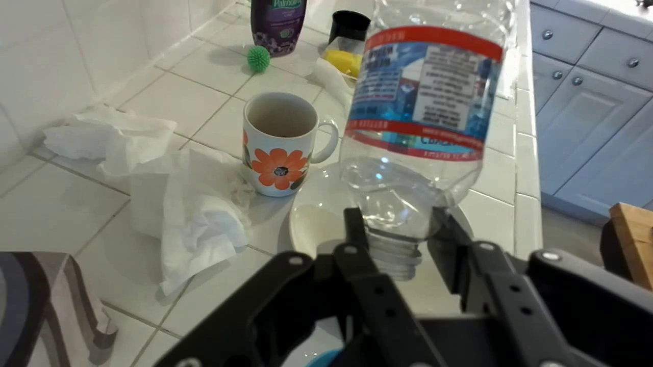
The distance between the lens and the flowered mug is 440 millimetres.
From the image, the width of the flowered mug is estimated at 113 millimetres.
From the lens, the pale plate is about 454 millimetres away.
